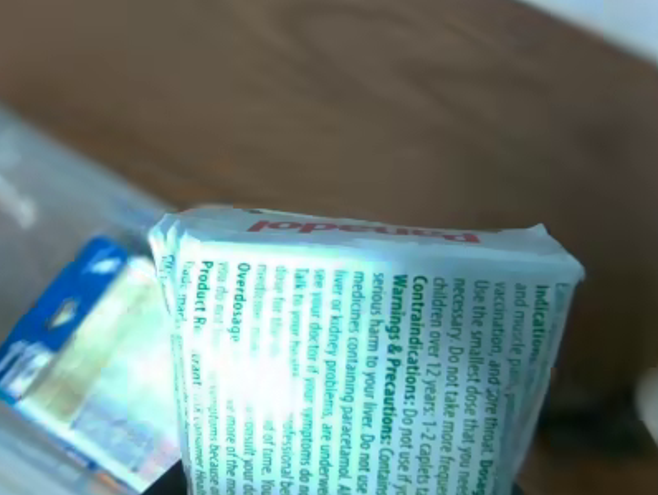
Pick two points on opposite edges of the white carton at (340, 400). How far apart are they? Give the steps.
True size ≈ 4.5 cm
Endpoints: (179, 399), (541, 402)
Size in the image = √((541 - 179)² + (402 - 399)²) = 362 px
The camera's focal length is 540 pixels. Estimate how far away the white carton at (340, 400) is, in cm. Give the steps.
Depth = focal length × true size / size in the image = 540 × 4.5 / 362 = 6.7 cm
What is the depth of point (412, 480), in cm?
6.7
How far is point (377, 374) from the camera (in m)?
0.06
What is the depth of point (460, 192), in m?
0.36
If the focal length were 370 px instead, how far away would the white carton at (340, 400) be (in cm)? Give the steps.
Depth = focal length × true size / size in the image = 370 × 4.5 / 362 = 4.6 cm
